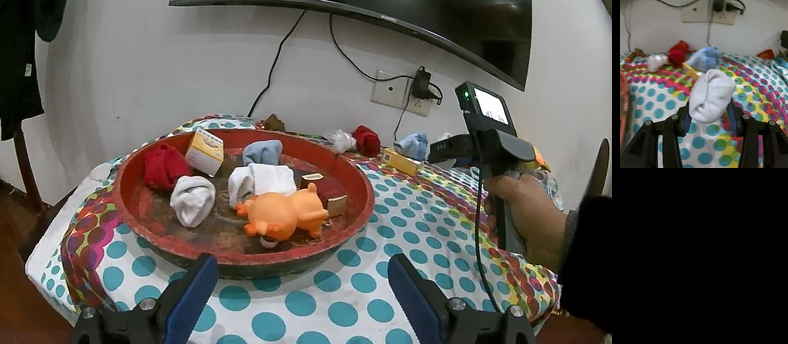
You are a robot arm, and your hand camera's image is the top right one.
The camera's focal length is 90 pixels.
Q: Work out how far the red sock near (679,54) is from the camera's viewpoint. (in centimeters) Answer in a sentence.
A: Seen from the camera, the red sock near (679,54) lies at a depth of 24.1 centimeters.
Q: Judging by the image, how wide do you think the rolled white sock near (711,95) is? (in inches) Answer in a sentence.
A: In reality, the rolled white sock near (711,95) is 1.6 inches wide.
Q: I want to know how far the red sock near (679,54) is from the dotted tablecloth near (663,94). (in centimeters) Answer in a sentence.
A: The real-world distance between the red sock near (679,54) and the dotted tablecloth near (663,94) is approximately 11.7 centimeters.
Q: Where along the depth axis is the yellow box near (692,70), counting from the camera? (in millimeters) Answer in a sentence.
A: Measured from the camera, the yellow box near (692,70) is 220 millimeters away.
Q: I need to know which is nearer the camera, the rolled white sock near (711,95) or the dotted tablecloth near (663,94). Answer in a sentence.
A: Looking at the rolled white sock near (711,95) and the dotted tablecloth near (663,94), the camera sits closer to the rolled white sock.
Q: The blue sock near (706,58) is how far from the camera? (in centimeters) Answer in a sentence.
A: Along the camera's viewing axis, the blue sock near (706,58) is 18.7 centimeters out.
